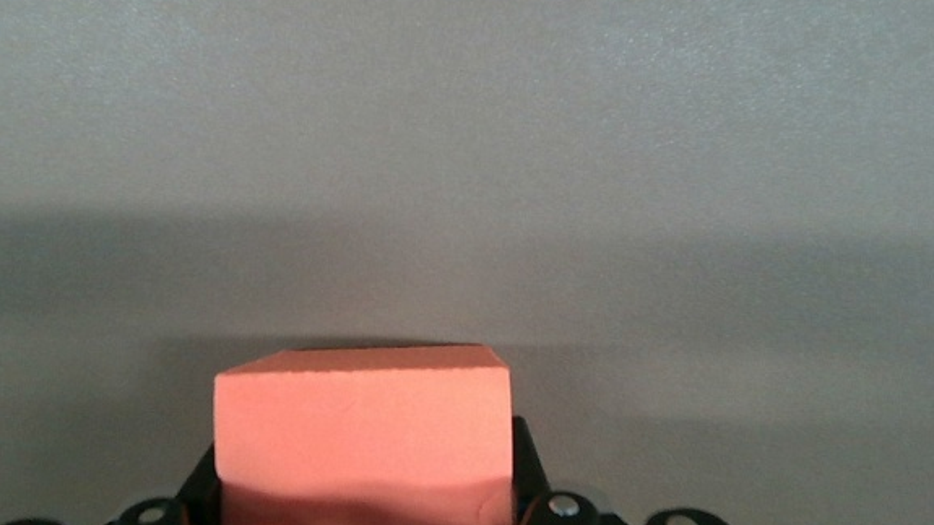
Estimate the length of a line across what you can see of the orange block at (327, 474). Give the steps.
Real size ≈ 5.5 cm
Edge pixels: (220, 476), (511, 471)
Apparent size = √((511 − 220)² + (476 − 471)²) = 291 px
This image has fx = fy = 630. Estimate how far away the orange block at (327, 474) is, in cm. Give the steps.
Depth = focal length × real size ÷ apparent size = 630 × 5.5 ÷ 291 = 11.9 cm
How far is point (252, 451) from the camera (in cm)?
11.8
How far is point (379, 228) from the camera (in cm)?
18.0
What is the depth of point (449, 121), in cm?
17.6
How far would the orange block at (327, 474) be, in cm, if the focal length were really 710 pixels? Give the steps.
Depth = focal length × real size ÷ apparent size = 710 × 5.5 ÷ 291 = 13.4 cm
